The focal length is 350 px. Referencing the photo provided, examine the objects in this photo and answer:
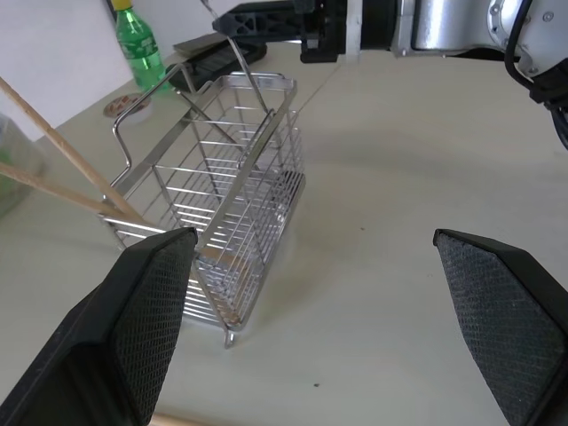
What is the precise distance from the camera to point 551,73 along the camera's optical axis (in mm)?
230

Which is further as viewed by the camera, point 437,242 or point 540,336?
point 437,242

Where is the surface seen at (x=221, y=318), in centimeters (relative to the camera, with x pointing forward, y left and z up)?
(27.6, 5.0, -8.2)

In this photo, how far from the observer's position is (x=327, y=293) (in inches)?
12.53

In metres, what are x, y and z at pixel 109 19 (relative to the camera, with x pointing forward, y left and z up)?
(0.813, 0.411, 0.458)

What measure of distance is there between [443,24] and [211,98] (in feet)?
0.638

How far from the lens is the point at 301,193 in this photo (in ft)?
1.315

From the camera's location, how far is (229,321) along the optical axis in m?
0.293

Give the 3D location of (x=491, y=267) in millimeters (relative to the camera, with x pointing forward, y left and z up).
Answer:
(76, -45, -12)

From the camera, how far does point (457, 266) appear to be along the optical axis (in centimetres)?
9.2

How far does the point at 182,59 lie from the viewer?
2.424 ft

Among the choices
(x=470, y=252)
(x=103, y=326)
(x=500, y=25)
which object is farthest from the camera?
(x=500, y=25)

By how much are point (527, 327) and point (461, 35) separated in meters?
0.231

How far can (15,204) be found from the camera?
45.8cm

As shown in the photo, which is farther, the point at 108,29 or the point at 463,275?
the point at 108,29

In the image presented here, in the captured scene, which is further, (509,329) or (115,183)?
(115,183)

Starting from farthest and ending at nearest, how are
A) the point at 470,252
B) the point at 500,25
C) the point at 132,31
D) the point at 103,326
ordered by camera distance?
the point at 132,31
the point at 500,25
the point at 470,252
the point at 103,326

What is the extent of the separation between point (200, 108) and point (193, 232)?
0.230 metres

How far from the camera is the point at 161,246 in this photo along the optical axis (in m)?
0.080

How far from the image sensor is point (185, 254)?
3.68 inches

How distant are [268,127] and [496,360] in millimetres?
228

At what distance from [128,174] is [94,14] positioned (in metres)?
0.751

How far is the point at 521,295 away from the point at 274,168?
1.113 ft
